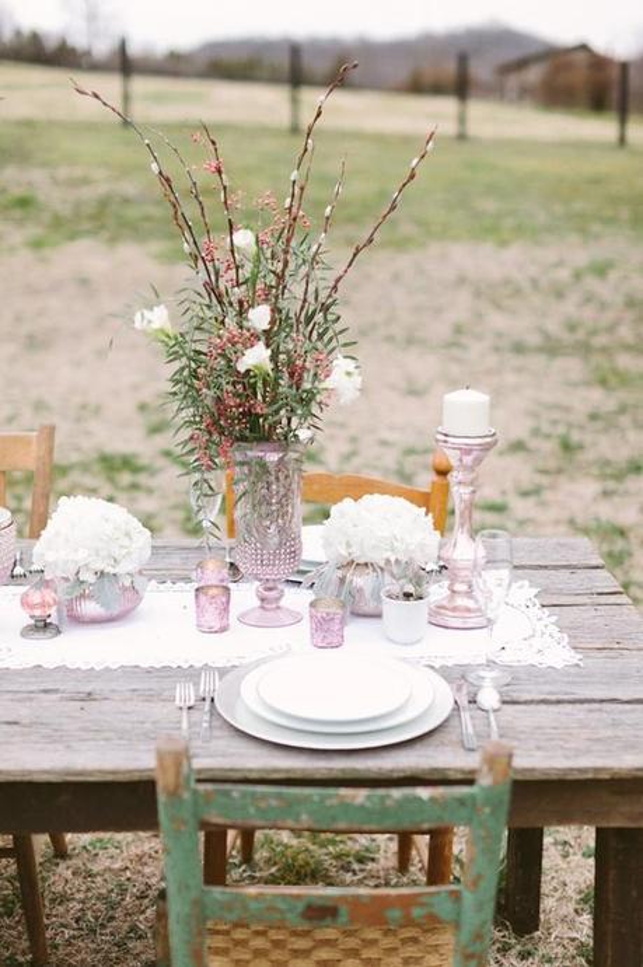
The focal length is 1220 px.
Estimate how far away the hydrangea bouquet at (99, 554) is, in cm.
221.3
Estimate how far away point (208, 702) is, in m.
1.96
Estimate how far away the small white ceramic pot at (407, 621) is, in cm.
217.2
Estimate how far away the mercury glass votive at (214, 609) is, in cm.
224.4
